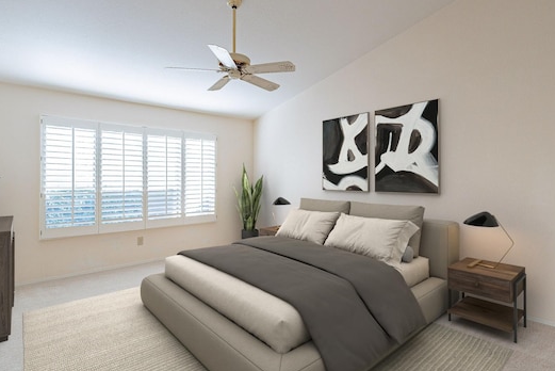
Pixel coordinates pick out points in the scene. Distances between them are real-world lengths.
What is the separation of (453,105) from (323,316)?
268cm

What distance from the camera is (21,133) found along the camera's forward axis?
3919 millimetres

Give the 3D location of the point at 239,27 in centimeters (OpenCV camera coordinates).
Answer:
(-39, -162, 313)

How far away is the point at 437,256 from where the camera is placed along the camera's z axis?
314cm

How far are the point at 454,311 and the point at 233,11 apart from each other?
11.1ft

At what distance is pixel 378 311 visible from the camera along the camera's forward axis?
219 centimetres

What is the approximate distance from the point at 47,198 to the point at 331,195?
378 centimetres

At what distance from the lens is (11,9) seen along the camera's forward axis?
2.57 metres

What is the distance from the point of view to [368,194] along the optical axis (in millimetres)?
4118

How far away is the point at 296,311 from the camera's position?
192cm

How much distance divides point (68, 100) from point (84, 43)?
57.2 inches

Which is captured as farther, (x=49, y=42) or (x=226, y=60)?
(x=49, y=42)

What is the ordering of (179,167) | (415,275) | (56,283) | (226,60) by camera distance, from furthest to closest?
1. (179,167)
2. (56,283)
3. (415,275)
4. (226,60)

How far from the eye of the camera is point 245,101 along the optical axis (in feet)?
16.6

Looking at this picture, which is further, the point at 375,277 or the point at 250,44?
the point at 250,44

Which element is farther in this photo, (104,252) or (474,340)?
(104,252)

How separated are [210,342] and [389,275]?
1457 millimetres

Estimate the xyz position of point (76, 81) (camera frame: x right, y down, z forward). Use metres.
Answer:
(-2.51, -1.30, 3.91)

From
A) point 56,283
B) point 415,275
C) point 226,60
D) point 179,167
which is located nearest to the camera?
point 226,60

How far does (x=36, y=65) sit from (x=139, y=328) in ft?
9.92

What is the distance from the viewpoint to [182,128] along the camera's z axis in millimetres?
5204

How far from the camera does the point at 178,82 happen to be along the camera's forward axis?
4151 millimetres

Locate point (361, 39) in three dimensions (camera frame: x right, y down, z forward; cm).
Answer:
(103, -177, 369)
